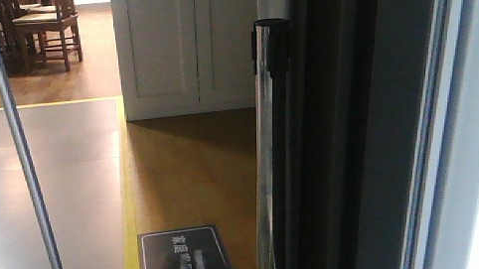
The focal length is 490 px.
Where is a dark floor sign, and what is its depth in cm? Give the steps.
Position in the image: (178, 241)
Edge pixels: (143, 261), (220, 239)
Apparent span = sqrt((220 - 143)**2 + (261 - 239)**2) = 80 px
True span ~ 28.8 cm
Depth = focal length * true span / apparent span = 490 * 28.8 / 80 = 176.4 cm
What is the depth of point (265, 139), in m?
1.003
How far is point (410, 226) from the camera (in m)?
0.369
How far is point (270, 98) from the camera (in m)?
0.950
